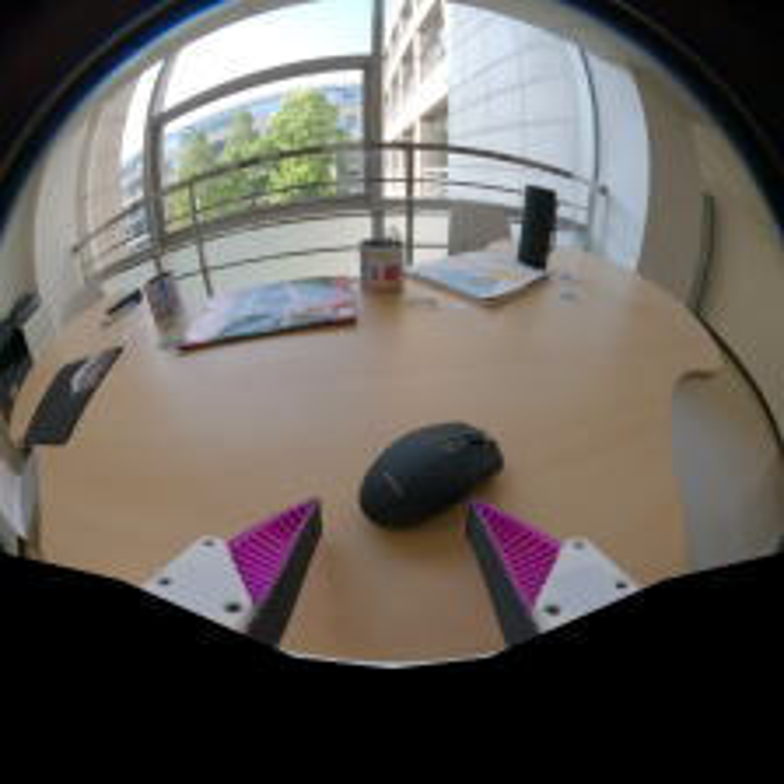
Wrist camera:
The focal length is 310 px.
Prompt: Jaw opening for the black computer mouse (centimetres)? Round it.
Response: roughly 5 centimeters

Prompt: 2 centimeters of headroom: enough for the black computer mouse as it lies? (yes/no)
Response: no

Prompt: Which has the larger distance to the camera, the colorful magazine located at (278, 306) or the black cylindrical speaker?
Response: the black cylindrical speaker

